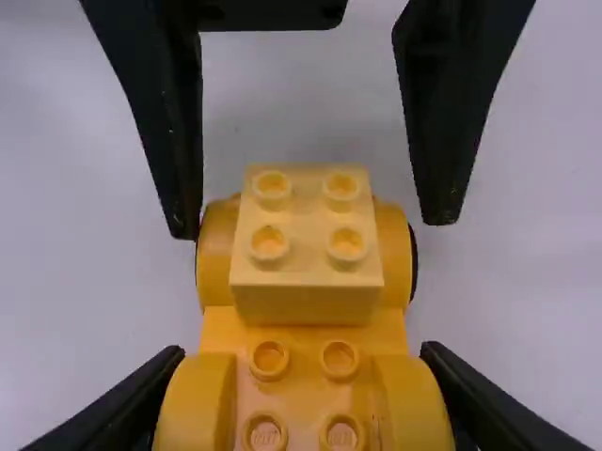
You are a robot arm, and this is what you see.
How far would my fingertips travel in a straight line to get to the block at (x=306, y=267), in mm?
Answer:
Roughly 30 mm.
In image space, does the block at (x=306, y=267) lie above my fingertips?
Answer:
Yes.
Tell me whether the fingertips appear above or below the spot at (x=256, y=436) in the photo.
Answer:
Above.
